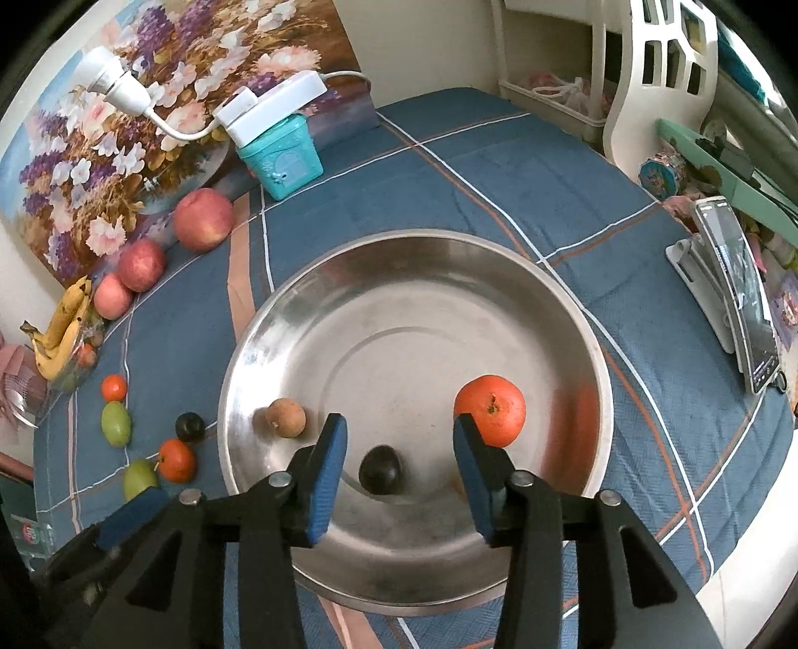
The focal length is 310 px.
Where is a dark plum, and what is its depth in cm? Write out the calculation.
Position in the image: (381, 470)
Endpoints: (358, 472), (403, 468)
Apparent size = √((403 − 358)² + (472 − 468)²) = 45 px
Real size ≈ 2.5 cm
Distance = focal length × real size ÷ apparent size = 310 × 2.5 ÷ 45 = 17.2 cm
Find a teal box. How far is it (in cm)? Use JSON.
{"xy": [280, 155], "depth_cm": 27.3}
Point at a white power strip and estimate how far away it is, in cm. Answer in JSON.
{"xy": [274, 107], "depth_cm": 23.3}
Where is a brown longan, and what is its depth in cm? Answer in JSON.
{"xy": [285, 417], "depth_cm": 17.9}
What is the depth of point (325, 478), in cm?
8.2
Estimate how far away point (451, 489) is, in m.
0.16
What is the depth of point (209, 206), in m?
0.28
